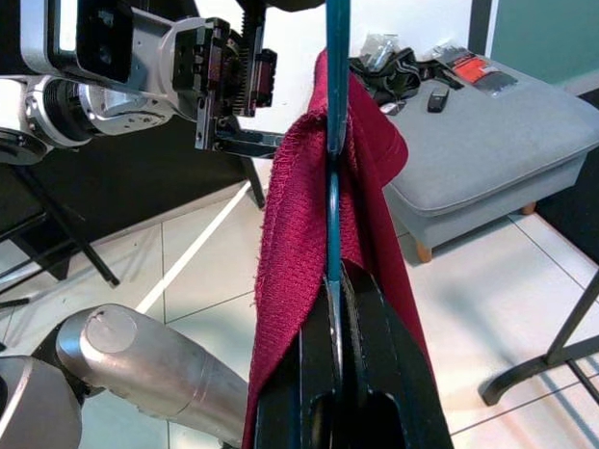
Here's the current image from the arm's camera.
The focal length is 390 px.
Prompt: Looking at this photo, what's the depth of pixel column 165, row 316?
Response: 47.1 in

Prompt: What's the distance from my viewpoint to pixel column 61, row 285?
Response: 54.3 in

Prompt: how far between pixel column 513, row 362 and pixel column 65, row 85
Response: 38.8 in

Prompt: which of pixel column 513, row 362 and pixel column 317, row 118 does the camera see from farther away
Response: pixel column 513, row 362

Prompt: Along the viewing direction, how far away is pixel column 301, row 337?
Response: 2.8 in

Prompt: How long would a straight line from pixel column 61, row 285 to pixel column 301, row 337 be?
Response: 62.0 in

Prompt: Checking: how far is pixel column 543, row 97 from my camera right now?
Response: 37.3 in

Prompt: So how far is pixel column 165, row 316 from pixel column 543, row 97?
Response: 47.8 in

